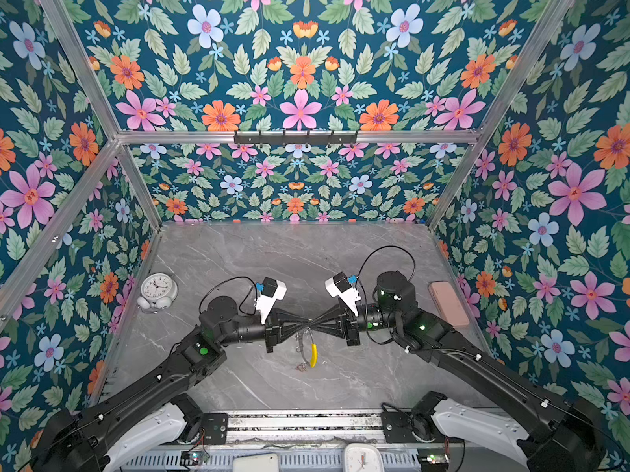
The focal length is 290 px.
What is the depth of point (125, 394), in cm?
46.9
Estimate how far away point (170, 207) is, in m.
1.212
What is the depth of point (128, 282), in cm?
106.5
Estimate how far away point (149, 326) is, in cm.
94.7
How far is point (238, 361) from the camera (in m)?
0.875
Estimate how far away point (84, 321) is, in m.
0.837
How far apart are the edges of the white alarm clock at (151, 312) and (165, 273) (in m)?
0.137
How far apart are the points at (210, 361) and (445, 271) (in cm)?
97.7
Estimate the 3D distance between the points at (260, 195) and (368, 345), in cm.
68.1
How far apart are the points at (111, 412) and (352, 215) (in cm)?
106.2
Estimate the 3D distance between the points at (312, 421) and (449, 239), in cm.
87.2
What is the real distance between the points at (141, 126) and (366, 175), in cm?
80.5
